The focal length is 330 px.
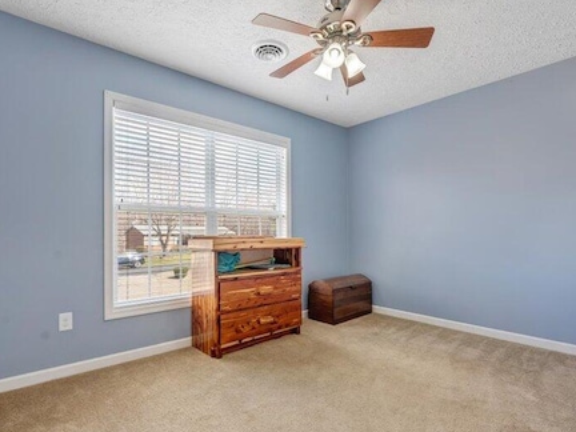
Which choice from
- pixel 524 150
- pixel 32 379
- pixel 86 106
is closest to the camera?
pixel 32 379

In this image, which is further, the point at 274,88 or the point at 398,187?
the point at 398,187

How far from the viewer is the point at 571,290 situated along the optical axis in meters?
2.84

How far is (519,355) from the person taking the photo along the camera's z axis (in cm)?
277

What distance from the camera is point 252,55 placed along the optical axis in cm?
282

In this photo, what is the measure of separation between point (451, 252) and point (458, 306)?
578mm

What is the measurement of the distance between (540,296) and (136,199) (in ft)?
12.1

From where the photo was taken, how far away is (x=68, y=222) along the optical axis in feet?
8.03

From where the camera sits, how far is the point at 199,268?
9.82ft

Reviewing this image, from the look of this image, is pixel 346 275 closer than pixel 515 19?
No

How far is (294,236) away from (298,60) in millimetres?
2088

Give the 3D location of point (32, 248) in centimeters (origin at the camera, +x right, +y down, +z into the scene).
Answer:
(-178, 24, 229)

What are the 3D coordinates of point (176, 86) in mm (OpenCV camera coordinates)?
(-1013, -1166, 3099)

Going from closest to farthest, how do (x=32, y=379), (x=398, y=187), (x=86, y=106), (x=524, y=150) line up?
1. (x=32, y=379)
2. (x=86, y=106)
3. (x=524, y=150)
4. (x=398, y=187)

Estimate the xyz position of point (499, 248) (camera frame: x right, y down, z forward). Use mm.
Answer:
(2096, 338, 3303)

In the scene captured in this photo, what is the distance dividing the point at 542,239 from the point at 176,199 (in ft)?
11.0

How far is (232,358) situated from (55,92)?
2431 millimetres

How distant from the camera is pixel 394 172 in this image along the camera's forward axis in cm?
423

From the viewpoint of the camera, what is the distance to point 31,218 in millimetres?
2299

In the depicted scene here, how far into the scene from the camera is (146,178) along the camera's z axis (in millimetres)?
2878

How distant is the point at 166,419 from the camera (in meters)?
1.80

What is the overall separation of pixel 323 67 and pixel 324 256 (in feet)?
8.34

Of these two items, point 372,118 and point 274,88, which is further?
point 372,118
